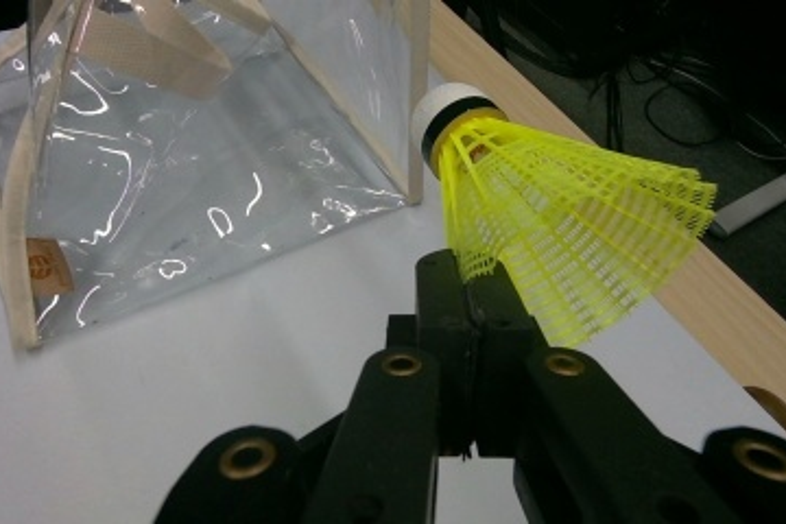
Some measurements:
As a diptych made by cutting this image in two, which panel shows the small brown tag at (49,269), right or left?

left

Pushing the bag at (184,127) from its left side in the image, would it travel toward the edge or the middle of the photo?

the middle

